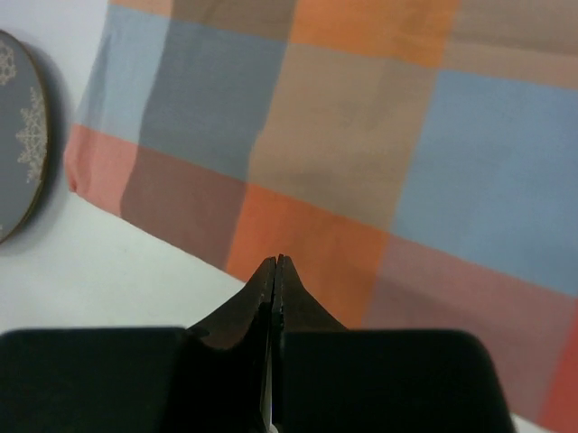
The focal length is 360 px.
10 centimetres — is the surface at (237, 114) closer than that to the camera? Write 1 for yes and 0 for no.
0
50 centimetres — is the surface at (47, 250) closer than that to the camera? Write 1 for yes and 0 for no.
1
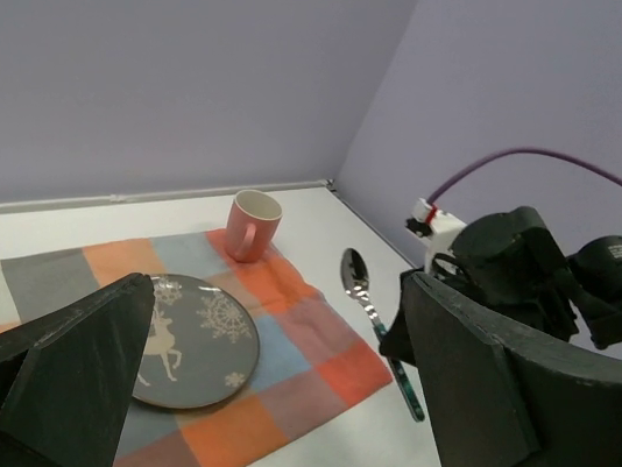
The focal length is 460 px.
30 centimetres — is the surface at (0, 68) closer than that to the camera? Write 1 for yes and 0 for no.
0
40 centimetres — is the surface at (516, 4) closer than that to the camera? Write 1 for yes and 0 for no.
0
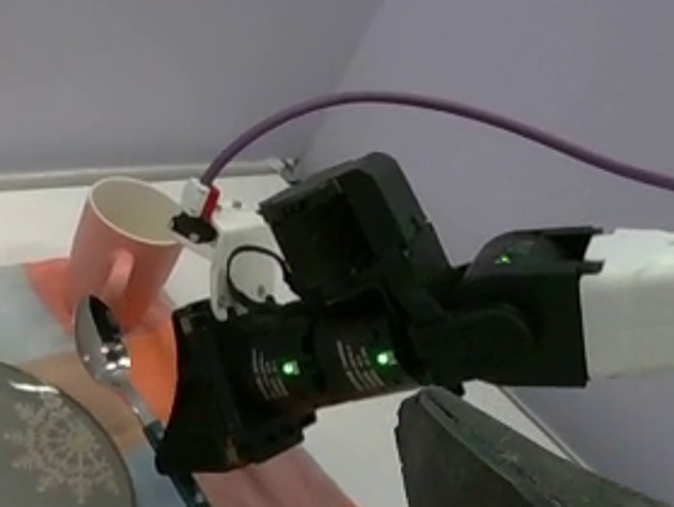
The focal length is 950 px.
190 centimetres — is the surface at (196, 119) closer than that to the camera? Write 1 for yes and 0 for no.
1
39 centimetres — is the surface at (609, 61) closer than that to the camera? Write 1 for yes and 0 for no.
0
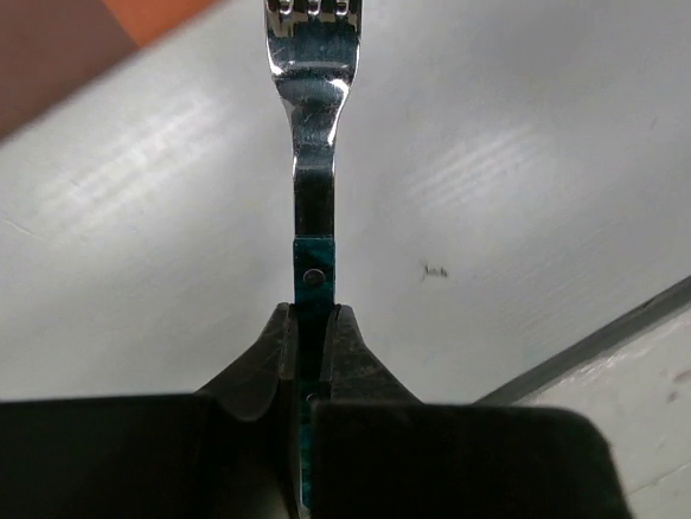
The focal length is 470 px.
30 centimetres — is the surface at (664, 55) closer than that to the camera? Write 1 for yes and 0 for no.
1
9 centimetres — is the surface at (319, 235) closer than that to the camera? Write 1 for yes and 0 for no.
0
